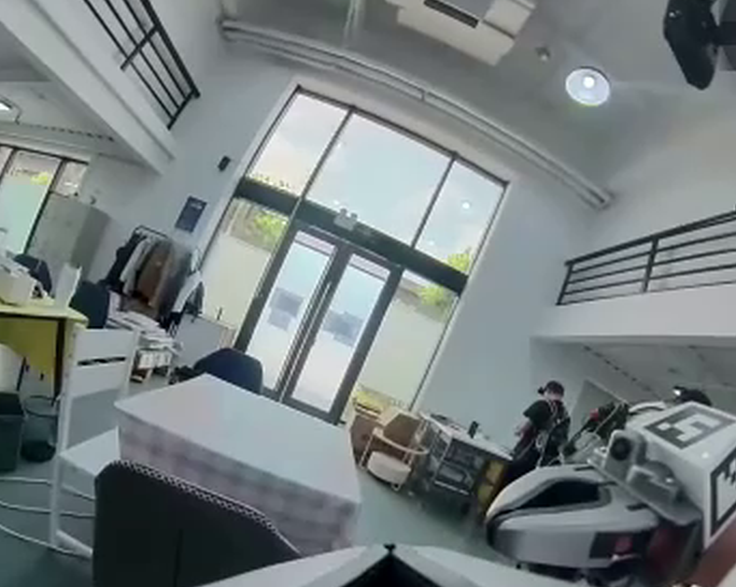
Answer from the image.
the surface at [140, 254] range from camera (feet):
12.0
the surface at [267, 482] depth estimate (feet):
2.3
estimated depth of the table at [242, 446] (feet):
2.6
far object the surface at [640, 147] vs the surface at [401, 422]:
surface at [640, 147]
depth at the surface at [334, 351] (feet):
14.5
